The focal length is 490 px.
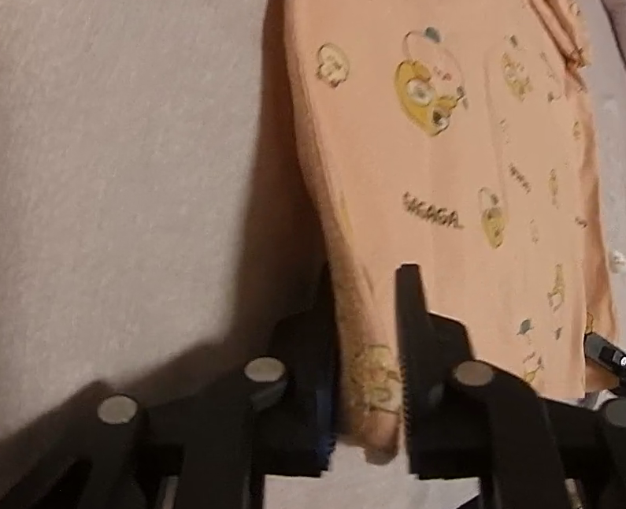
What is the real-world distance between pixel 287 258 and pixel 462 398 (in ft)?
0.199

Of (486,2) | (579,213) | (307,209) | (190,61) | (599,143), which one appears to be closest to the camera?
(190,61)

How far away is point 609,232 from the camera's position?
1.583 feet

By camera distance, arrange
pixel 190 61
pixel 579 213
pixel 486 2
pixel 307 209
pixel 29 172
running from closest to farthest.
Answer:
pixel 29 172 → pixel 190 61 → pixel 307 209 → pixel 486 2 → pixel 579 213

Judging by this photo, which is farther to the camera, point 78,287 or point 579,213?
point 579,213

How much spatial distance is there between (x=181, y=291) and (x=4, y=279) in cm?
3.8

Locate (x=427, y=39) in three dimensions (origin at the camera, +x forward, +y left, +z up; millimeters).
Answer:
(176, -46, 86)

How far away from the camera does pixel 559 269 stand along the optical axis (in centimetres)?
28.2

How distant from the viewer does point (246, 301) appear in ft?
0.372

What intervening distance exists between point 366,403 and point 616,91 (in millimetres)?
807

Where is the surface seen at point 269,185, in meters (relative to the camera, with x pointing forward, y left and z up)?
(0.119, 0.011, 0.017)

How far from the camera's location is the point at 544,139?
0.921 ft

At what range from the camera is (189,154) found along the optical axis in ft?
0.336

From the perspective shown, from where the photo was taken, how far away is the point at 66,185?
0.267ft

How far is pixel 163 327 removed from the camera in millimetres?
97

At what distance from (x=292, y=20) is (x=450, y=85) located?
0.093 meters

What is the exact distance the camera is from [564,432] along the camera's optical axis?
0.070 metres

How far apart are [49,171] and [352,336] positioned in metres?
0.068

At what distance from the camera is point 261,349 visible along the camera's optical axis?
0.381 feet

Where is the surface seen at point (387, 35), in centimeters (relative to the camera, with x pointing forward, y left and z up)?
(15.5, -2.5, 7.7)

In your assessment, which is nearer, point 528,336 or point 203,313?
point 203,313

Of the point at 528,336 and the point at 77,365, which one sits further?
the point at 528,336

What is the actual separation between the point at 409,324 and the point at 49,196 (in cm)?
7.4
